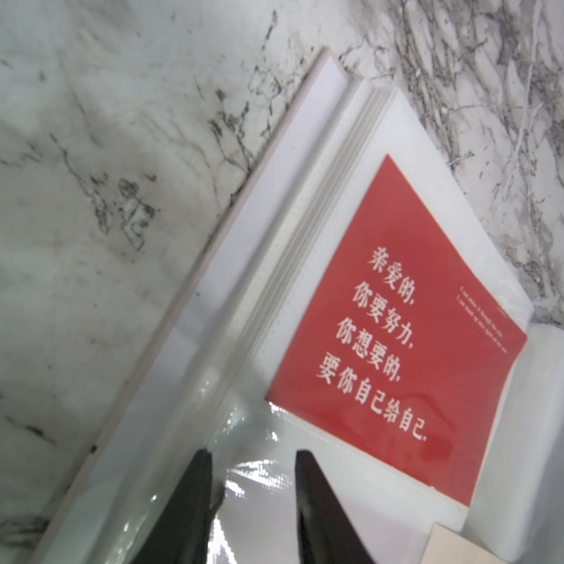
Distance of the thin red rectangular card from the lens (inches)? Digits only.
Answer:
5
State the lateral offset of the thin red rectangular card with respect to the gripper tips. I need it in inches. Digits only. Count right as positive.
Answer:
3
